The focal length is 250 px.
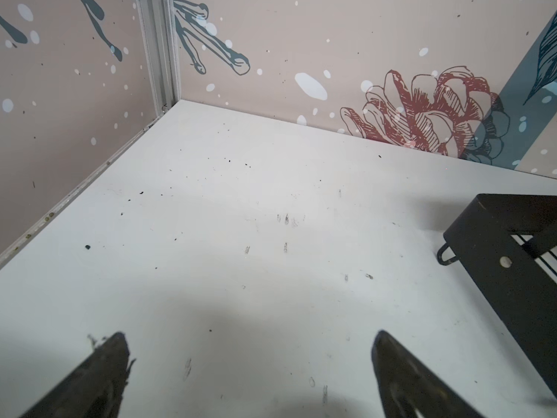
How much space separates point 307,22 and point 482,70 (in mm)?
267

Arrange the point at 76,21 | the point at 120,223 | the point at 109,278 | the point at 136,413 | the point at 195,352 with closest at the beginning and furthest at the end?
the point at 136,413, the point at 195,352, the point at 109,278, the point at 120,223, the point at 76,21

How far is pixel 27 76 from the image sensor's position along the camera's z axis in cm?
23.2

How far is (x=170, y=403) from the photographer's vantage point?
16.4 centimetres

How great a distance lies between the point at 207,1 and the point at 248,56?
0.328 ft

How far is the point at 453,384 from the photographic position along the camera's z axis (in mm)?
209

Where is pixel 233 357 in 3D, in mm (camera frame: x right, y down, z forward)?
(-35, 104, 190)

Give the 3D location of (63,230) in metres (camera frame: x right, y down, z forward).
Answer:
(-0.217, 0.020, 0.230)

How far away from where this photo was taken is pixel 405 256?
0.285m

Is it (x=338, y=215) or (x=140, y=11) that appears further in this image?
(x=140, y=11)

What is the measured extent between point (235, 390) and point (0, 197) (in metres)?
0.298

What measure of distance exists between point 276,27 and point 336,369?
43.5 cm

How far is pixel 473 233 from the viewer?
242 millimetres

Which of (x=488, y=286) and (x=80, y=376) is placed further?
(x=488, y=286)

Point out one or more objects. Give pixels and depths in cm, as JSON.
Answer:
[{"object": "rack", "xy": [512, 259], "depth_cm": 21.2}]

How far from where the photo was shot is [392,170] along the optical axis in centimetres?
39.1

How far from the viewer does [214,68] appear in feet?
1.462

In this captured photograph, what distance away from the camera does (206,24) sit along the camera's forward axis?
1.319 feet
